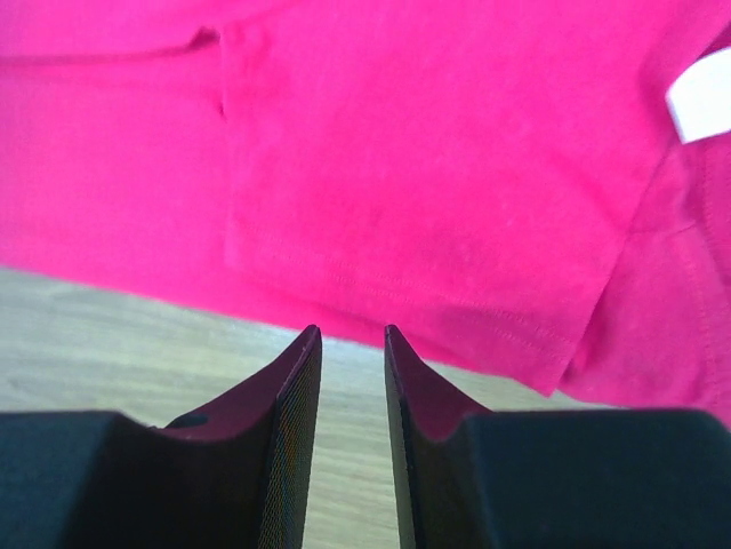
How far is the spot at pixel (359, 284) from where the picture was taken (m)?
0.218 m.
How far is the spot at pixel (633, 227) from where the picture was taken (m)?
0.174 m.
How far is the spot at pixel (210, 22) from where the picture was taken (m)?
0.214 m.
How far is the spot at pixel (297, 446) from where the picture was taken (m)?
0.101 m.
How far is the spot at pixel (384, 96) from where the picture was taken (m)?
0.195 m.
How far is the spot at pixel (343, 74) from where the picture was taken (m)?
0.198 m.
